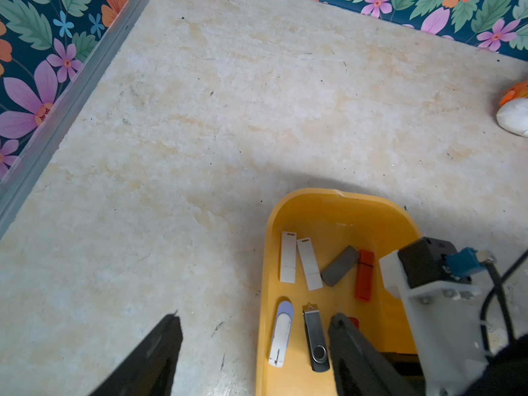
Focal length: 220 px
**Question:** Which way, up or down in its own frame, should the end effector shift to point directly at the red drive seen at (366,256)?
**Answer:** Go down.

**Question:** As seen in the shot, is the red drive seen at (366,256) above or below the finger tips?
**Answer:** The red drive seen at (366,256) appears above the finger tips in the shot.

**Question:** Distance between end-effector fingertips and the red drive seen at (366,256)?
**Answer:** Looks like 22.0 centimetres.

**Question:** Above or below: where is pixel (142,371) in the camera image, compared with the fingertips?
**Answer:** Pixel (142,371) appears below the fingertips in the camera image.

